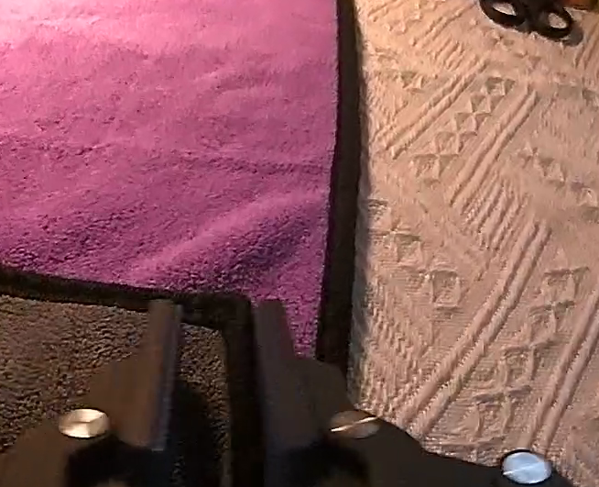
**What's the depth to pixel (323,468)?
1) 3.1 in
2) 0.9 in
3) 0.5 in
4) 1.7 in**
1)

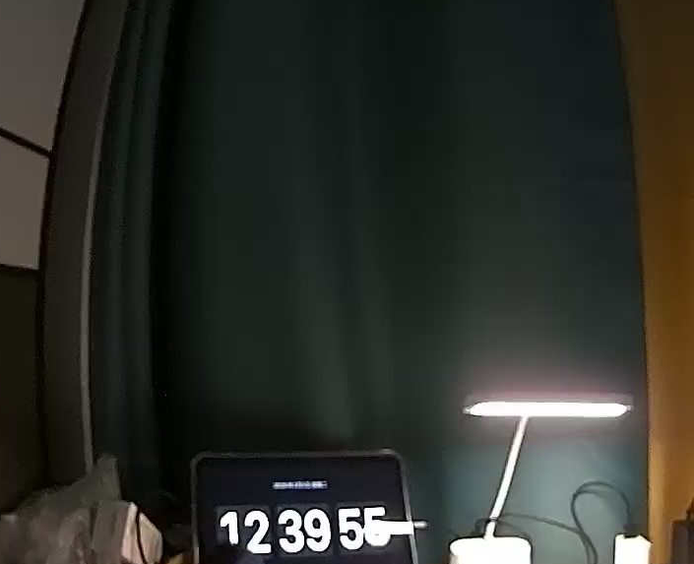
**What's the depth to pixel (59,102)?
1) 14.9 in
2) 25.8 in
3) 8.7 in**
2)

